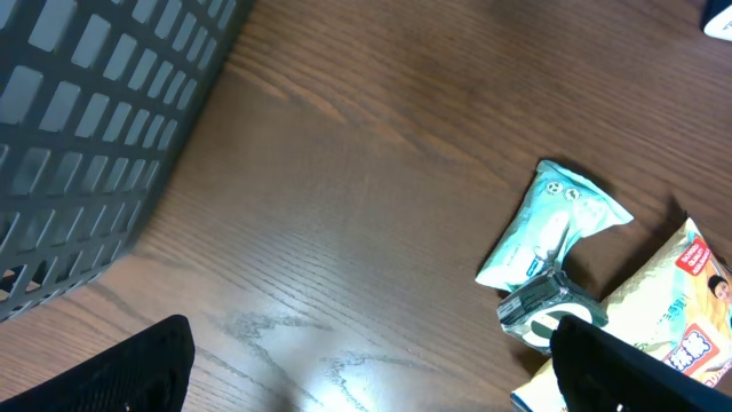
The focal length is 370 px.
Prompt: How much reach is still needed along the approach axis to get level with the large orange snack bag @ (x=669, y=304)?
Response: I'd say 15.6 cm.

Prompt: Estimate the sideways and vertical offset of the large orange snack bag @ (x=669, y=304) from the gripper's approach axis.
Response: It's 23.8 cm right and 12.4 cm down.

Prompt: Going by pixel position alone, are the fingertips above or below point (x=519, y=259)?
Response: In the picture, the fingertips are below point (x=519, y=259).

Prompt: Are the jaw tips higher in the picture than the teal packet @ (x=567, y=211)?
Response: No.

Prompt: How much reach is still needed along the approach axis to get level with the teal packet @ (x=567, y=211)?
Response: I'd say 20.7 cm.

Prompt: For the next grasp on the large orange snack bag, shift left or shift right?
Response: Should be right.

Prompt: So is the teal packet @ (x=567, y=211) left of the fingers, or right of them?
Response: Right, that's it.

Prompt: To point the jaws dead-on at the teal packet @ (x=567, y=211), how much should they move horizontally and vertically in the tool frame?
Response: Shift 16.8 cm right and 6.7 cm down.

